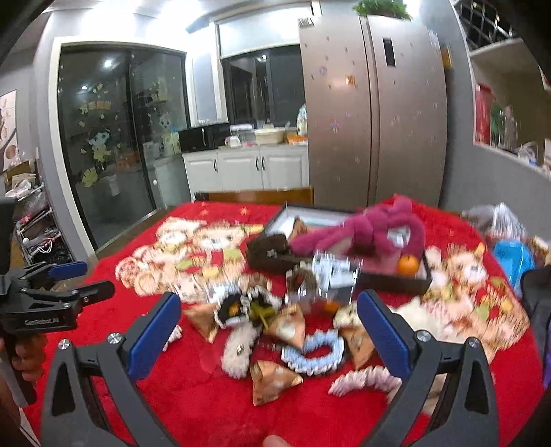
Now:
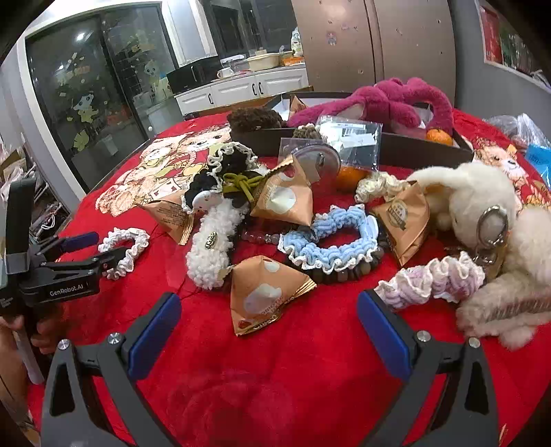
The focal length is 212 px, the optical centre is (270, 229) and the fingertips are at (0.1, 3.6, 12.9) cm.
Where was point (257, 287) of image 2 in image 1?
[271, 382]
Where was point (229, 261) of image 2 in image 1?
[249, 361]
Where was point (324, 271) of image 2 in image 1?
[308, 374]
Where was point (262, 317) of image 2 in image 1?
[271, 396]
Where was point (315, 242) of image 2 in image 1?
[304, 355]
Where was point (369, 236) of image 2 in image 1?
[337, 352]
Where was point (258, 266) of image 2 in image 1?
[273, 372]
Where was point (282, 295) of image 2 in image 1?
[283, 385]
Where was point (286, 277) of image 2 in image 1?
[286, 376]
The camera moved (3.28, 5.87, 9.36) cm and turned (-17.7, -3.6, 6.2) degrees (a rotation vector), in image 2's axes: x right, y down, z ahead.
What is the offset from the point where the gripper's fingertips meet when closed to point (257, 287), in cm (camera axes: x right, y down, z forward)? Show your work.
Same point in image 1: (271, 382)
Lens distortion: too large to triangulate
Estimated depth ≈ 10.8 cm
Right of the camera = (x − centre x) × depth ÷ focal length = (257 − 270) × 10.8 ÷ 212 = -0.7 cm
Down from the camera = (y − centre y) × depth ÷ focal length = (287 − 229) × 10.8 ÷ 212 = 3.0 cm
From the fingertips = (right, down, depth) − fingertips = (-0.7, 3.0, 10.8) − (0.1, 3.6, 12.9) = (-0.8, -0.6, -2.1) cm
Would the fingertips close on that exact spot? maybe
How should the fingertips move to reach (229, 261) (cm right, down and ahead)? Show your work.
Same point in image 1: (249, 361)
Lens distortion: significant, but it mostly cancels in the depth
Corrected for the turn = (249, 361) rotated by (17.7, 3.6, -6.2) degrees = (274, 283)
Parallax in x = 274 − 229 = 45 px
Pixels from centre = 274 − 270 = 4 px
Depth = (focal length × move right − pixels from centre × move ahead) ÷ parallax = (212 × 3.28 − 4 × 9.36) ÷ 45 = (695.36 − 37.44) ÷ 45 = 657.92 ÷ 45 = 14.6 cm
Right of the camera = (x − centre x) × depth ÷ focal length = (229 − 270) × 14.6 ÷ 212 = -2.8 cm
Down from the camera = (y − centre y) × depth ÷ focal length = (261 − 229) × 14.6 ÷ 212 = 2.2 cm
From the fingertips = (right, down, depth) − fingertips = (-2.8, 2.2, 14.6) − (0.1, 3.6, 12.9) = (-2.9, -1.4, 1.7) cm
Would the fingertips close on that exact spot? no
